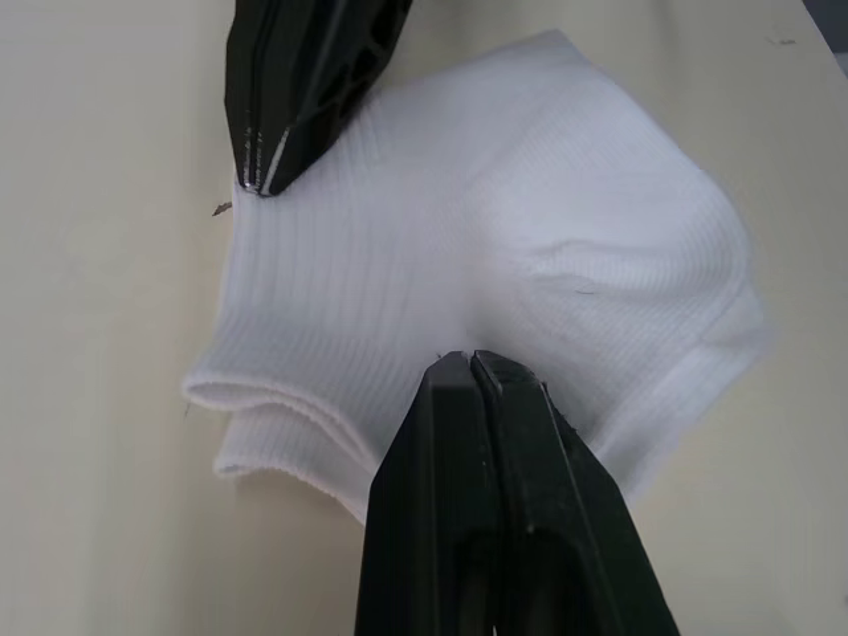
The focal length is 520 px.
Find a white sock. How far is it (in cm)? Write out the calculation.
Location: (501, 206)
Opposite edges: (199, 402), (733, 211)
Size in pixels = sqrt((733 - 199)^2 + (402 - 211)^2) = 567 px
Actual size ≈ 10.8 cm
Depth = focal length * actual size / size in pixels = 520 * 10.8 / 567 = 9.9 cm
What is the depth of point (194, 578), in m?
0.096
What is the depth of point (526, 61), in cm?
12.7
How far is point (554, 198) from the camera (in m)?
0.107
